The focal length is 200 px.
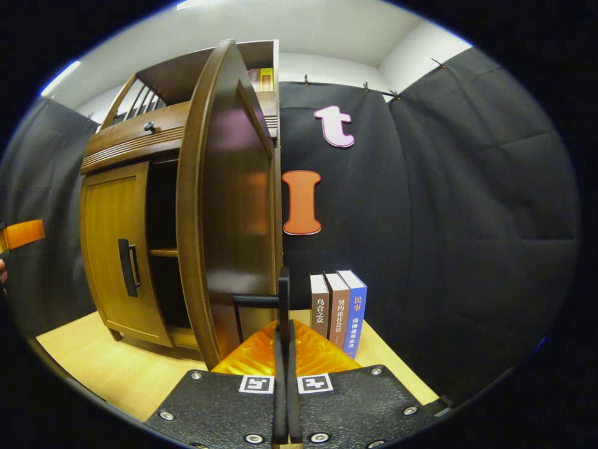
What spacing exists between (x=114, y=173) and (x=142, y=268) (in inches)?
11.47

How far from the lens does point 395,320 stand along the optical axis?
91.5cm

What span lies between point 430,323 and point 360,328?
0.714m

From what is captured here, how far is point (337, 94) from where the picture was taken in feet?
3.094

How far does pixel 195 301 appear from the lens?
9.8 cm

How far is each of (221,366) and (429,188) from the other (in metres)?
1.111

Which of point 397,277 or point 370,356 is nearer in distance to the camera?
point 370,356

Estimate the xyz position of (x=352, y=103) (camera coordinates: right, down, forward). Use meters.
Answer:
(0.340, -0.816, 0.956)

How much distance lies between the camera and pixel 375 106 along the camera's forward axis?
37.86 inches

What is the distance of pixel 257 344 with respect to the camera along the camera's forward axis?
98 millimetres

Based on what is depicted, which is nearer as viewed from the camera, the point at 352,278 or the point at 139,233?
the point at 139,233

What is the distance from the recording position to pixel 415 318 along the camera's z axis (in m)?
0.847

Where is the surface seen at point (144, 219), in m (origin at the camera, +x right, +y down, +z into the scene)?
(-0.344, -0.015, 0.349)

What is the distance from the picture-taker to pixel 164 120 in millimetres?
337

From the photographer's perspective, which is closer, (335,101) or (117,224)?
(117,224)

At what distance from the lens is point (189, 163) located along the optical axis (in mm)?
97

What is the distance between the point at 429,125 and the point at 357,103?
45.4cm

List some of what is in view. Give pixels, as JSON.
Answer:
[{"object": "wooden floor", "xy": [127, 368]}]
